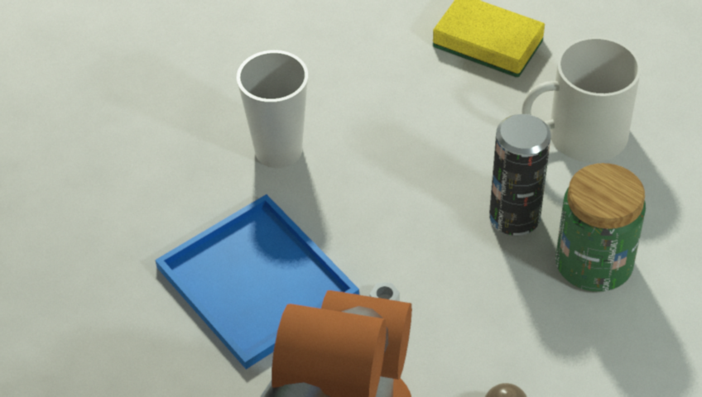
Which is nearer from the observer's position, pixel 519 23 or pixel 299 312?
pixel 299 312

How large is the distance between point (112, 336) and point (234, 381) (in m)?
0.133

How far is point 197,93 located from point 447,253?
1.160ft

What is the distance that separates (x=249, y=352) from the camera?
144.0 centimetres

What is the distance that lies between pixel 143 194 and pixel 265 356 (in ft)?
0.810

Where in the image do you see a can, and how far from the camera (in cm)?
(519, 174), 146.1 cm

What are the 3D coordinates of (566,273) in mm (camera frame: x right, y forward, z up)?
(213, 1489, -74)

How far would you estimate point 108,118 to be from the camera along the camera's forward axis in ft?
5.432

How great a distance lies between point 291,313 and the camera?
1.095m

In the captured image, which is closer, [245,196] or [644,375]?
[644,375]

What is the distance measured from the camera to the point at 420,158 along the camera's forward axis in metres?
1.611

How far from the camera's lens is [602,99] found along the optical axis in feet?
5.013

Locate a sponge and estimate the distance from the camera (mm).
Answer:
[488,35], 1688 mm

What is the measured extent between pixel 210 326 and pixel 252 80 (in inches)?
10.57

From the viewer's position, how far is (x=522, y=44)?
5.509 ft

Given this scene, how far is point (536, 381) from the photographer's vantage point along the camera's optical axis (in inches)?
56.23

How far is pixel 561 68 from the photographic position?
158.0 cm

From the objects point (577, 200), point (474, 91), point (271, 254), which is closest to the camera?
point (577, 200)

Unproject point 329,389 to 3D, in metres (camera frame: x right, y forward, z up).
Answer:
(-0.016, 1.084, -0.137)
